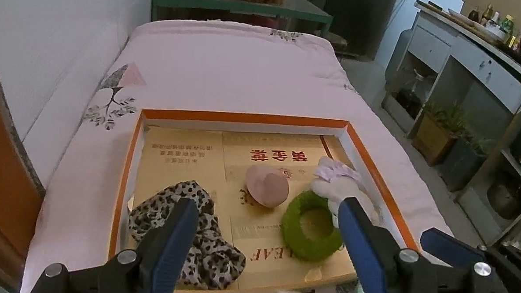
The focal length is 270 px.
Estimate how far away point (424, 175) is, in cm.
124.5
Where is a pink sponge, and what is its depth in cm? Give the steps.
Pixel: (266, 186)
Opposite edges: (244, 179), (288, 192)
Size in pixels = √((288 - 244)² + (192 - 179)²) = 46 px
Real size ≈ 4.8 cm
Distance from the camera = focal length × real size / size in pixels = 270 × 4.8 / 46 = 28.2 cm
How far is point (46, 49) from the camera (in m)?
0.23
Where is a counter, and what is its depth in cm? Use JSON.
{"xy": [493, 70], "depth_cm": 89.0}
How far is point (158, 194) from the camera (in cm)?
24.2
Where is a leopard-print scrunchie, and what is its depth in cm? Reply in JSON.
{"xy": [202, 243], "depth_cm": 21.3}
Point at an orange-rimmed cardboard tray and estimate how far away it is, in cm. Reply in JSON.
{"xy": [132, 159], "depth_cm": 27.2}
